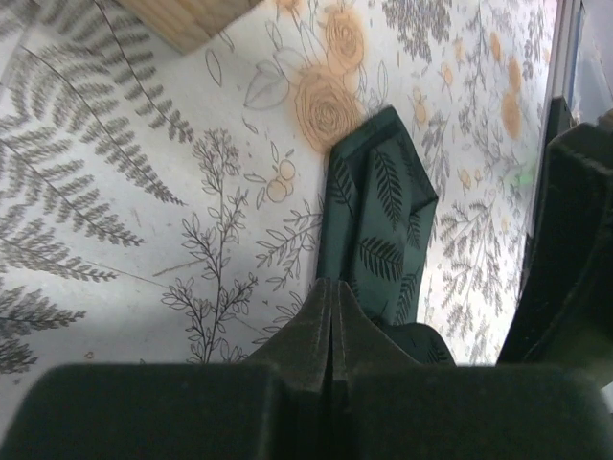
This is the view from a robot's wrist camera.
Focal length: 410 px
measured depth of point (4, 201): 0.108m
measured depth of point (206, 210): 0.144m
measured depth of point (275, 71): 0.167m
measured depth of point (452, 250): 0.254m
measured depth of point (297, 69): 0.175m
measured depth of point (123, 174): 0.127m
